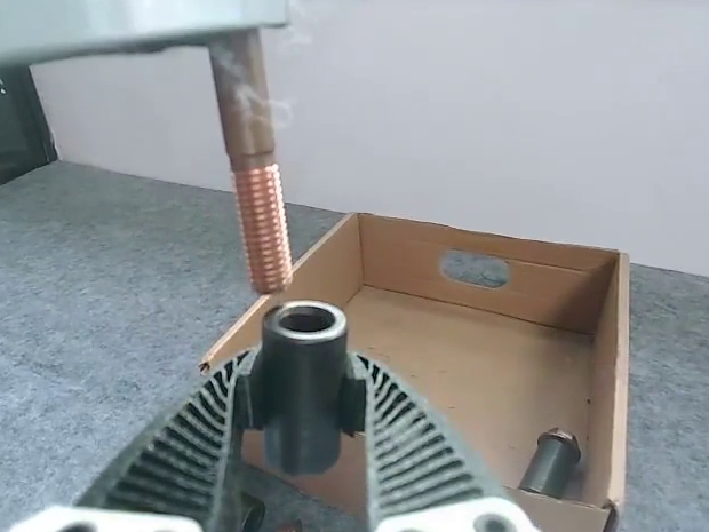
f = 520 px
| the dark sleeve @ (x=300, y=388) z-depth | 109mm |
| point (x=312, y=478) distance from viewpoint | 246mm |
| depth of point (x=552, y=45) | 373mm |
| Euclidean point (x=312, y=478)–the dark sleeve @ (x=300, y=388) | 156mm |
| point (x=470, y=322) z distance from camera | 367mm |
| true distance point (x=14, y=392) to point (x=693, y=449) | 396mm |
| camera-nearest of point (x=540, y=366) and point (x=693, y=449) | point (x=693, y=449) |
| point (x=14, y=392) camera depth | 332mm |
